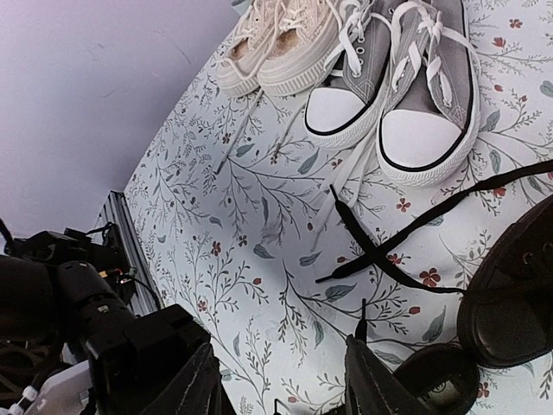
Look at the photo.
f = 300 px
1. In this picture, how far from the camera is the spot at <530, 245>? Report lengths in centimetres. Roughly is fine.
14 cm
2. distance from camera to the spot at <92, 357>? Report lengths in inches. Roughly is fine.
4 in
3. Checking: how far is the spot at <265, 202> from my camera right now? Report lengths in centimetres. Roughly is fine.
34 cm
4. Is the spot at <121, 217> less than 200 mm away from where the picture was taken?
no
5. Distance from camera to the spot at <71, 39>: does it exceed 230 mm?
yes
